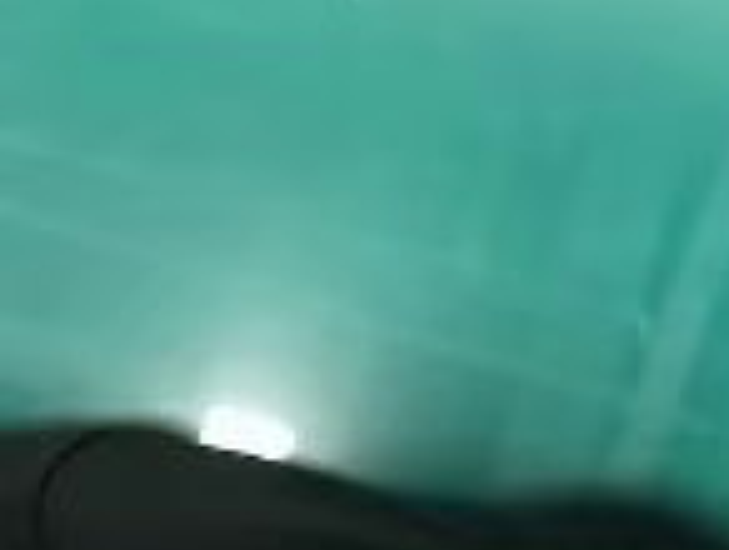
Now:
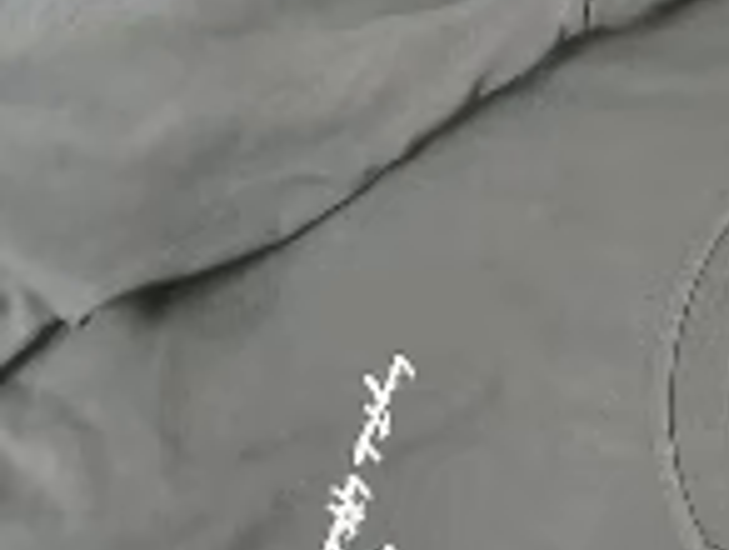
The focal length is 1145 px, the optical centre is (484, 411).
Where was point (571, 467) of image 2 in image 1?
out of view
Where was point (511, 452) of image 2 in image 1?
out of view
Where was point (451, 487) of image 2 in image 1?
out of view
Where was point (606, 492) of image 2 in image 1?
out of view
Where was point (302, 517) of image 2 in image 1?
out of view
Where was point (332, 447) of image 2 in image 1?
out of view
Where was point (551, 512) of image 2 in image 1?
out of view
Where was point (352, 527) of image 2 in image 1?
out of view
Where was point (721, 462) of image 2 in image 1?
out of view
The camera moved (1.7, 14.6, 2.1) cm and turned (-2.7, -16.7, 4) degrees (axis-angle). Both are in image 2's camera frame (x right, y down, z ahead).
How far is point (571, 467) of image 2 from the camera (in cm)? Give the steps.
In image 1: out of view, so can't triangulate
Depth ~ 39.5 cm
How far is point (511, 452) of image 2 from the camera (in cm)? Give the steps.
In image 1: out of view, so can't triangulate
Depth ~ 40.3 cm
